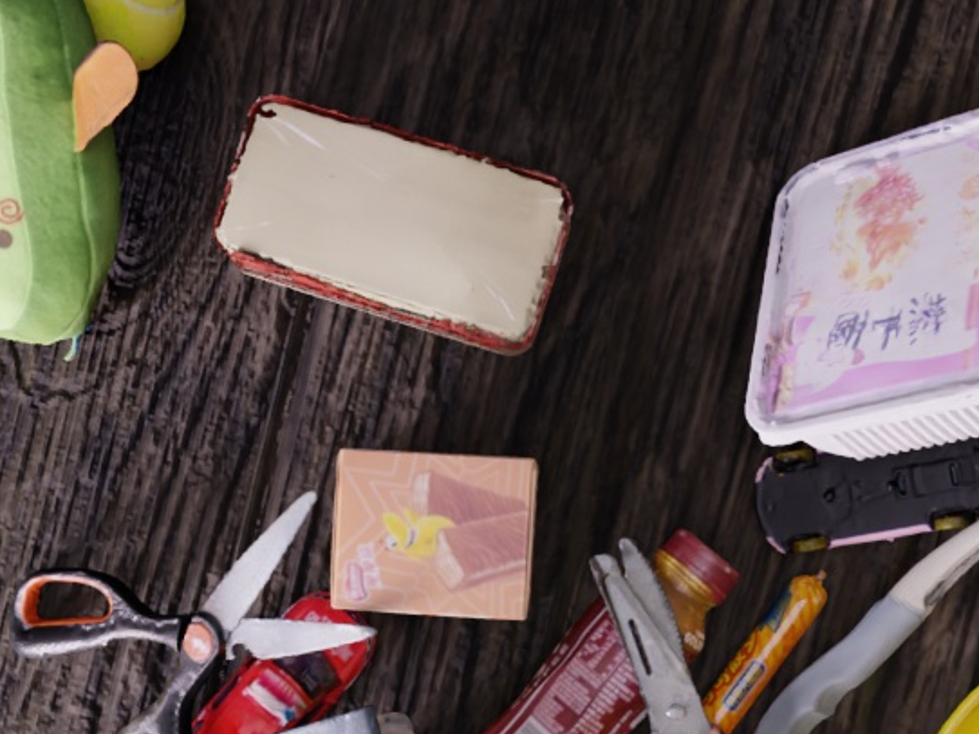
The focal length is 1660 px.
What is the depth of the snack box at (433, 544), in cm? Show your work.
Edges: (331, 534), (534, 534)
Real size: about 10.0 cm
Apparent size = 534 - 331 = 203 px
Depth = focal length * real size / apparent size = 1660 * 10.0 / 203 = 81.8 cm
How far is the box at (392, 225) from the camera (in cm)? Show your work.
Edges: (226, 175), (553, 280)
Real size: about 17.1 cm
Apparent size = sqrt((553 - 226)^2 + (280 - 175)^2) = 343 px
Depth = focal length * real size / apparent size = 1660 * 17.1 / 343 = 82.8 cm
